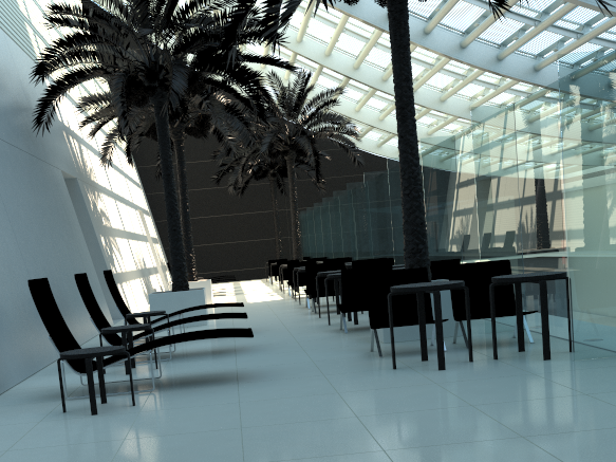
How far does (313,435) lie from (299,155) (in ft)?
83.5

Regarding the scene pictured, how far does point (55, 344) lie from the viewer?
8.41m

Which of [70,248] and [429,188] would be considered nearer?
[429,188]

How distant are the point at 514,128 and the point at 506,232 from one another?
1195 mm

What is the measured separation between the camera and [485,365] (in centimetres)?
843

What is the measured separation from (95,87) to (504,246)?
25448mm

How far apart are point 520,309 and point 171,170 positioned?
9.29m

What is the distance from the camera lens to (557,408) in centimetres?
612

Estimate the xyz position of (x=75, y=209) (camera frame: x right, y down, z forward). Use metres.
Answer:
(-5.19, -0.46, 20.62)

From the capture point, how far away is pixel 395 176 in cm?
1676

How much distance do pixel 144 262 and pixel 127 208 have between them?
6.20 feet

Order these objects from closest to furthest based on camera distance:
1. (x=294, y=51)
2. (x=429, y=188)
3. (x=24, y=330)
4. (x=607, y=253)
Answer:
(x=607, y=253) → (x=24, y=330) → (x=429, y=188) → (x=294, y=51)

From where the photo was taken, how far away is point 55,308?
919 cm

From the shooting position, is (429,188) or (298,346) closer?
(298,346)

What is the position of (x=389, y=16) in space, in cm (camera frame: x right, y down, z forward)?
(97, -254, 1165)

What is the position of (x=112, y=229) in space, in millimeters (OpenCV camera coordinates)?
(-5111, -18, 24120)

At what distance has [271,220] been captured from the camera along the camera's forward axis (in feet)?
137

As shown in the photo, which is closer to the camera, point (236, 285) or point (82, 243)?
point (82, 243)

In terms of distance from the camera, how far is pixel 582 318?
324 inches

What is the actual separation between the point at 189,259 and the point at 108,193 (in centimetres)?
466

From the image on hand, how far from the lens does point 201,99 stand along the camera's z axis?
21370 millimetres

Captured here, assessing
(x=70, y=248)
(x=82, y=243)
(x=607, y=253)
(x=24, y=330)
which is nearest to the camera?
(x=607, y=253)

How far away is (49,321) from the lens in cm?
862
